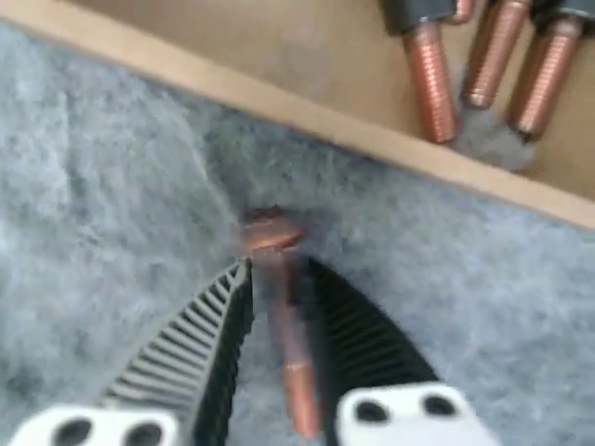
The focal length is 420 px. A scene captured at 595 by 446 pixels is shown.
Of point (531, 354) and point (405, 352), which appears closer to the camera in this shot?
point (405, 352)

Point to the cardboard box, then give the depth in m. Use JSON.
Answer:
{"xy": [307, 111], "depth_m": 0.086}

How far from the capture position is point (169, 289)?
12.9cm

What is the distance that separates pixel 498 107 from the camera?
0.133 meters

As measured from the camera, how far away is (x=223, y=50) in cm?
12.0

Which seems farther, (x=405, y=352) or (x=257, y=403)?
(x=257, y=403)

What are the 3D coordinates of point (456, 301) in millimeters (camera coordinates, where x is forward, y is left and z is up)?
(144, -55, -26)

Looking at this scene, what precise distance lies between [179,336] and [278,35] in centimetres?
8.6

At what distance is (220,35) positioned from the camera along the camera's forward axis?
11.9 centimetres

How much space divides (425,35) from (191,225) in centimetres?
8.7

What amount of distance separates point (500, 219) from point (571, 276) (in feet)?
0.115

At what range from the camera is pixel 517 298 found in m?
0.147

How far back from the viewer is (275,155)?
0.127 metres

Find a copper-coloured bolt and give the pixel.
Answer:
(278, 325)

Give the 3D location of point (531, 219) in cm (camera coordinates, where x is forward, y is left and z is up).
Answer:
(14.2, -7.9, 0.2)

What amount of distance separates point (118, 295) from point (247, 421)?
58mm

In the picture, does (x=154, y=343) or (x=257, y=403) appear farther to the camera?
(x=257, y=403)

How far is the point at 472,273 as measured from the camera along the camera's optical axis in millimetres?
143

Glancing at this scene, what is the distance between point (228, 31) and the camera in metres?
0.119
